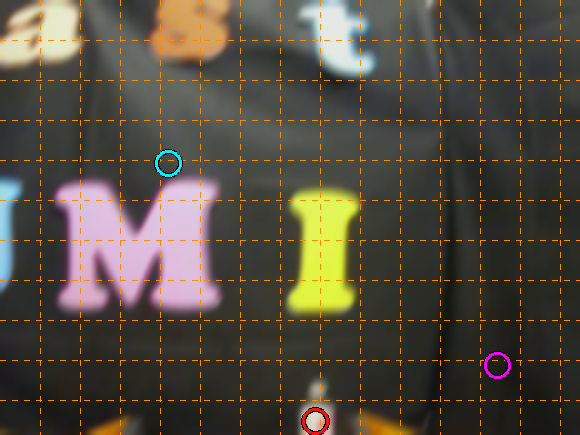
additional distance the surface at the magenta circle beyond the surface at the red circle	20.5cm
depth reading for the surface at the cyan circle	87.9cm
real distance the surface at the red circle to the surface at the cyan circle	68.0cm
